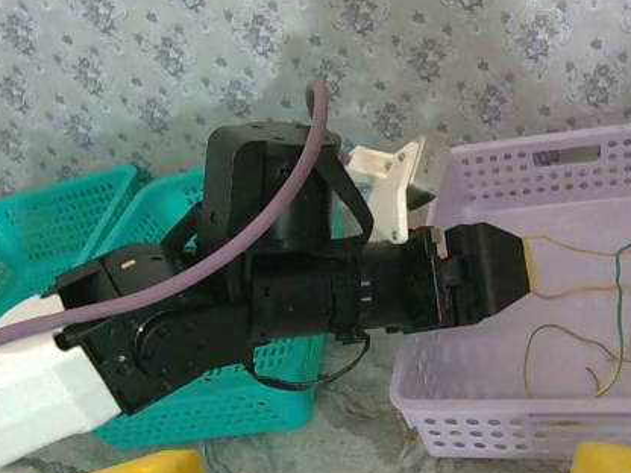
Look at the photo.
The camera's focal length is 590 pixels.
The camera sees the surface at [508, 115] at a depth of 65.3 cm.
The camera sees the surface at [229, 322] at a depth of 31.0 cm.
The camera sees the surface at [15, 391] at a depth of 28.1 cm.
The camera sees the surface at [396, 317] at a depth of 36.3 cm.
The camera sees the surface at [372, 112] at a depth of 69.2 cm.
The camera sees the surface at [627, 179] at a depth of 58.1 cm.
